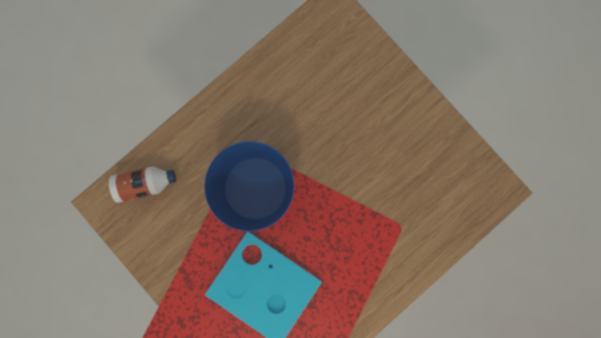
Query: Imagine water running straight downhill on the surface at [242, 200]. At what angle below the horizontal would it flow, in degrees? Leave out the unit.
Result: 0
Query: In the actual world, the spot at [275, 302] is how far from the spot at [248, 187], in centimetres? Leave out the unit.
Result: 27
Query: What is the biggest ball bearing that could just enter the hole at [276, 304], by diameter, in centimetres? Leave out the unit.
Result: 4
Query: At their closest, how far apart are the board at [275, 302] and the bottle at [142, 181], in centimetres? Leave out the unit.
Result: 20
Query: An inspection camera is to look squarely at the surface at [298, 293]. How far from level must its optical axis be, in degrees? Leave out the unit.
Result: 90
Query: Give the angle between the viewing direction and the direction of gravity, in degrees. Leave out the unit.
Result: 4
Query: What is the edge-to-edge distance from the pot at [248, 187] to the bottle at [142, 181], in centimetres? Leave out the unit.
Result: 10
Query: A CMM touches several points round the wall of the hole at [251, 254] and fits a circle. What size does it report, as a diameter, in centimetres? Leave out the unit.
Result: 5
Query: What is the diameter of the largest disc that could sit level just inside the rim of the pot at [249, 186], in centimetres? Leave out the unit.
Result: 18
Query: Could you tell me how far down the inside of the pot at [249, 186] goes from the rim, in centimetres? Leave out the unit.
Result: 13
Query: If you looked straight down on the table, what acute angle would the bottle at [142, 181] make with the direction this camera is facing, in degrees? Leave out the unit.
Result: 78
